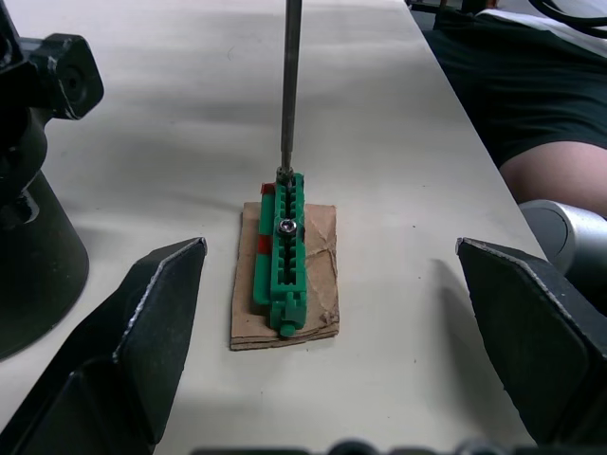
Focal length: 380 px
camera-to-point x=159, y=175 distance ... 13.4 cm
measured depth of point x=43, y=116 ... 7.4 cm
point x=355, y=123 depth ... 16.4 cm
